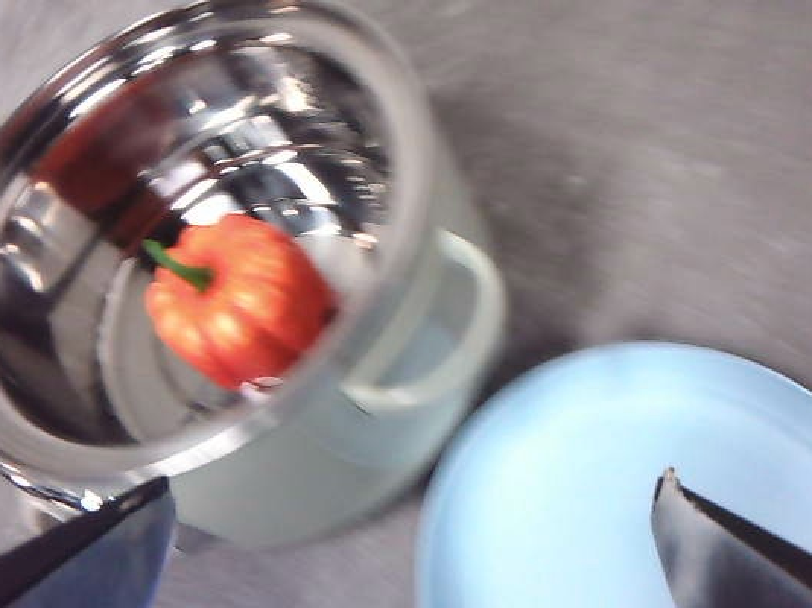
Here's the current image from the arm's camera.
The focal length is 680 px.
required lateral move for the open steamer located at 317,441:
Left.
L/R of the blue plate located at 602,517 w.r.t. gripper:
Right.
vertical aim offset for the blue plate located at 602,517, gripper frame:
Down by 105 mm.
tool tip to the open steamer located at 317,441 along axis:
109 mm.
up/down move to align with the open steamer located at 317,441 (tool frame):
Down by 46 mm.
